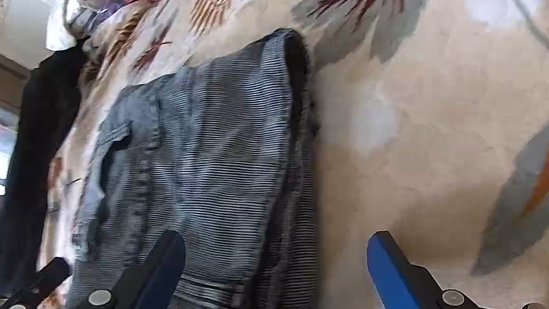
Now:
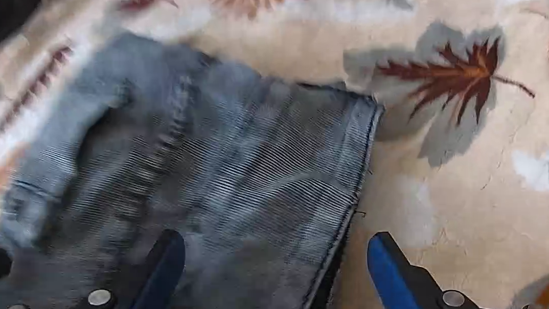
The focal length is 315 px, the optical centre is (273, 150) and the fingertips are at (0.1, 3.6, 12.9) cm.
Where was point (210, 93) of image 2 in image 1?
[166, 97]
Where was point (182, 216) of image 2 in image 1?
[170, 196]
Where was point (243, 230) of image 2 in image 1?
[206, 187]
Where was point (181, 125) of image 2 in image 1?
[158, 131]
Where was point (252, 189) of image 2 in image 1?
[206, 151]
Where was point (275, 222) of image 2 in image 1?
[228, 170]
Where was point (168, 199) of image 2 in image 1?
[160, 188]
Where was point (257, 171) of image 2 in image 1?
[206, 135]
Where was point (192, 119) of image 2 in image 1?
[163, 122]
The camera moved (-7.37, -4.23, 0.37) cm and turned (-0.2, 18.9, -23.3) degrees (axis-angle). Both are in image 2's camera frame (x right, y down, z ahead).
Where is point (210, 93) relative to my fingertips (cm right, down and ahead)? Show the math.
In image 1: (166, 97)
Lens distortion: small
Corrected for the turn = (166, 97) rotated by (0.2, -18.9, 23.3) degrees = (72, 18)
Parallax in x = 72 - 210 = -138 px
Pixels from centre = 72 - 273 = -201 px
Depth = (focal length × move right - pixels from centre × move ahead) / parallax = (315 × (-7.37) - (-201) × 0.37) / (-138) = (-2321.55 - (-74.37)) / (-138) = -2247.18 / (-138) = 16.3 cm
Right of the camera = (x - centre x) × depth / focal length = (210 - 273) × 16.3 / 315 = -3.3 cm
Down from the camera = (y - centre y) × depth / focal length = (93 - 150) × 16.3 / 315 = -2.9 cm
From the fingertips = (right, down, depth) - fingertips = (-3.3, -2.9, 16.3) - (0.1, 3.6, 12.9) = (-3.4, -6.5, 3.4) cm
If I closed now, would that point be between the fingertips? no
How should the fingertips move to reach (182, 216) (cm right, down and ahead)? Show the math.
In image 1: (170, 196)
Lens distortion: small
Corrected for the turn = (170, 196) rotated by (0.2, -18.9, 23.3) degrees = (26, 127)
Parallax in x = 26 - 182 = -156 px
Pixels from centre = 26 - 273 = -247 px
Depth = (focal length × move right - pixels from centre × move ahead) / parallax = (315 × (-7.37) - (-247) × 0.37) / (-156) = (-2321.55 - (-91.39)) / (-156) = -2230.16 / (-156) = 14.3 cm
Right of the camera ≈ -4.3 cm
Down from the camera ≈ 3.2 cm
From the fingertips = (right, down, depth) - fingertips = (-4.3, 3.2, 14.3) - (0.1, 3.6, 12.9) = (-4.4, -0.4, 1.4) cm
If I closed now, would that point be between the fingertips? maybe
